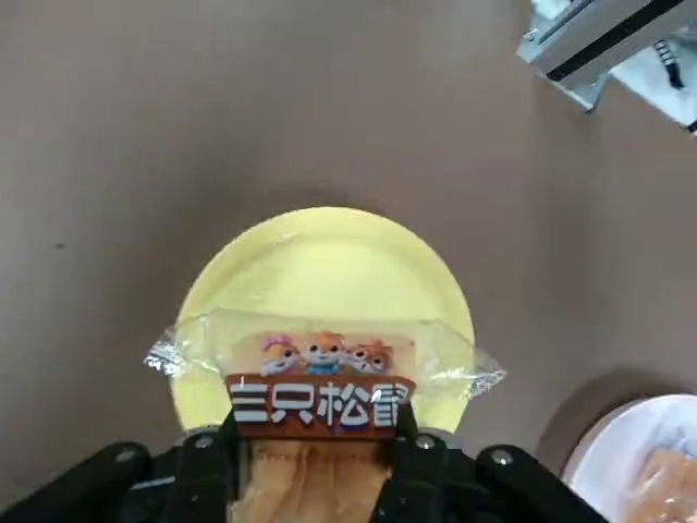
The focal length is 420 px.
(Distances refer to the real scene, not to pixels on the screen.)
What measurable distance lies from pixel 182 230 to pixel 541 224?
0.814ft

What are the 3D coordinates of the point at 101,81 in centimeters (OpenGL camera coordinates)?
(-14.8, 11.1, -25.0)

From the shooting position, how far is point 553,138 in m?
0.311

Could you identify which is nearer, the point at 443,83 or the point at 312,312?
the point at 312,312

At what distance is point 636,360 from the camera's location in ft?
1.060

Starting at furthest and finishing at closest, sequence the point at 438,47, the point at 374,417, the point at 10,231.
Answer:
1. the point at 438,47
2. the point at 10,231
3. the point at 374,417

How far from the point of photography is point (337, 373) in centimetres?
12.8

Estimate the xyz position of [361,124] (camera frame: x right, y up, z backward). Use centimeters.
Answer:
(0.7, 9.5, -28.2)

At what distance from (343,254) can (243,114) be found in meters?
0.109

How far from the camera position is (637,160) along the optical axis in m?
0.326

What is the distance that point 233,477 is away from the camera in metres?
0.111

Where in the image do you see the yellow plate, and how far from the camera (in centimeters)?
[328, 262], 27.1 centimeters

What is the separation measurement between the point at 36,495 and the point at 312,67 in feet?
0.863

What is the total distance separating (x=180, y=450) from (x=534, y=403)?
0.271 m

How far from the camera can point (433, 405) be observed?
0.872 ft

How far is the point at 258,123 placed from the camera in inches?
10.57

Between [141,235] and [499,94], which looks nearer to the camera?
[141,235]

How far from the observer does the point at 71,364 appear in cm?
24.3
